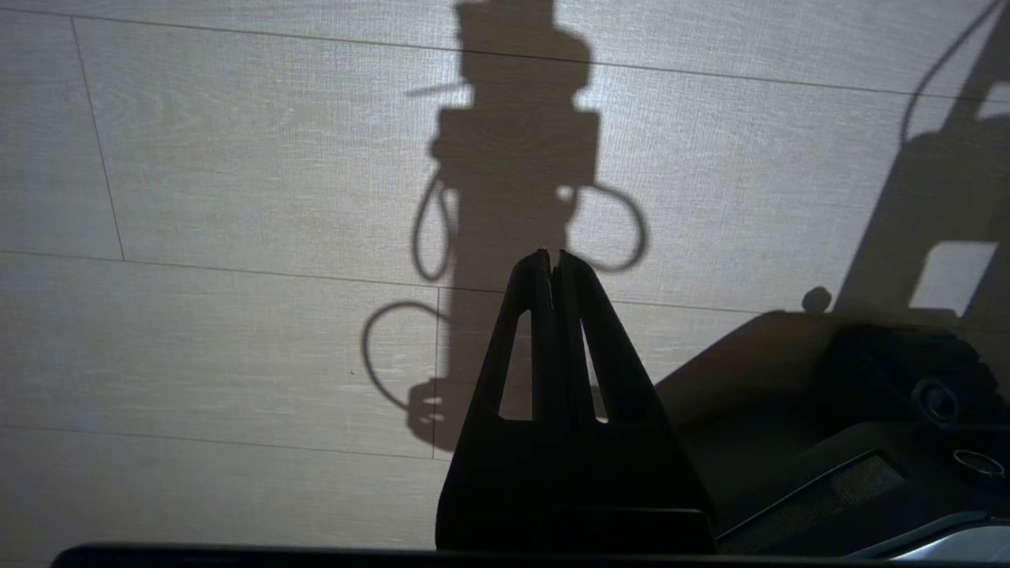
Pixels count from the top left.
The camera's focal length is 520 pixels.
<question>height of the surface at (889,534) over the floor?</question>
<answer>~0.237 m</answer>
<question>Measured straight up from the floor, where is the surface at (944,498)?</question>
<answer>~0.231 m</answer>
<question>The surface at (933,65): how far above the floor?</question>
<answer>~0.000 m</answer>
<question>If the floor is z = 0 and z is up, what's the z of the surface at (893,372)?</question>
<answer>~0.091 m</answer>
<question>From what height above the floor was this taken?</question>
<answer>~0.430 m</answer>
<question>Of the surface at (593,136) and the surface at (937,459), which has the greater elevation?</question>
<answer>The surface at (937,459)</answer>
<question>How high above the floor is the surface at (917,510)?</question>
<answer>~0.233 m</answer>
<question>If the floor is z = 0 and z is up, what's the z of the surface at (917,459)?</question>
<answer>~0.202 m</answer>
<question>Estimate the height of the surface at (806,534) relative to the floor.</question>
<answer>~0.215 m</answer>
